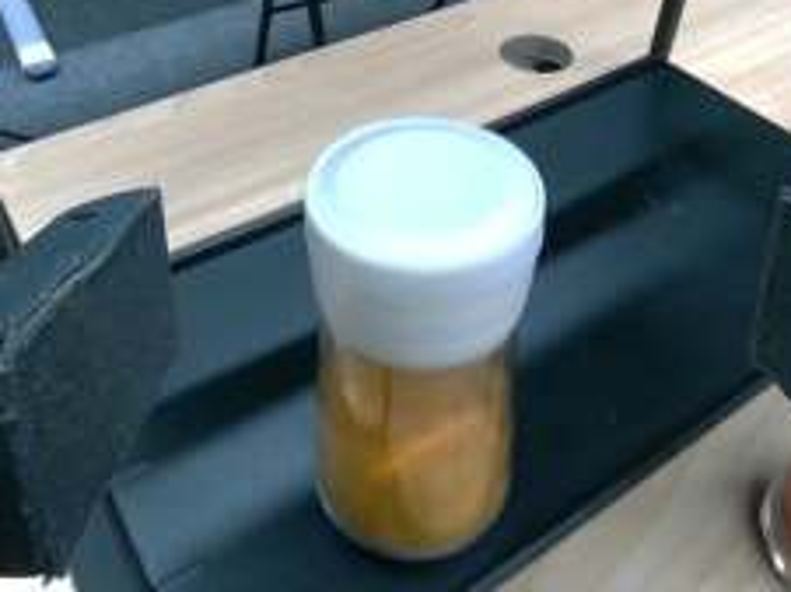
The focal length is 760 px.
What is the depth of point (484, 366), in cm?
19.4
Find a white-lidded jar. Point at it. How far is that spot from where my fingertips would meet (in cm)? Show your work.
Where the fingertips would meet: pixel (473, 241), depth ≈ 11.2 cm
White-lidded jar: pixel (425, 201), depth ≈ 17.4 cm
Forward = object depth - fingertip depth = 17.4 - 11.2 = 6.2 cm
Right of the fingertips ≈ -0.6 cm
Down from the fingertips ≈ -0.8 cm
Total distance = √(forward² + right² + down²) = √(6.2² + (-0.6)² + (-0.8)²) = 6.3 cm
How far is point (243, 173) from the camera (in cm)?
41.9
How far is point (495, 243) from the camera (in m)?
0.165
